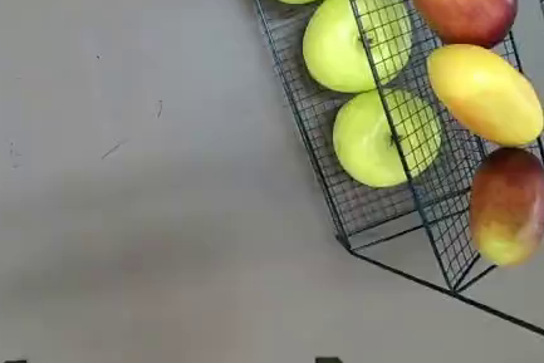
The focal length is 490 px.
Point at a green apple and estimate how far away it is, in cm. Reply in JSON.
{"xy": [334, 52], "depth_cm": 49.0}
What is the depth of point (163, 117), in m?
0.597
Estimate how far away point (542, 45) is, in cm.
56.8
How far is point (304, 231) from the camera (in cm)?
61.7
